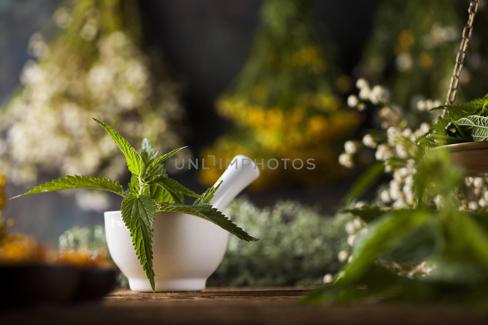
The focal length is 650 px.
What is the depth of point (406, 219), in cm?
36.4
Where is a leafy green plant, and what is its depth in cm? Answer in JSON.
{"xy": [147, 196], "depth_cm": 50.3}
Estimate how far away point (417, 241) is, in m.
0.361
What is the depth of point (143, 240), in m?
0.475
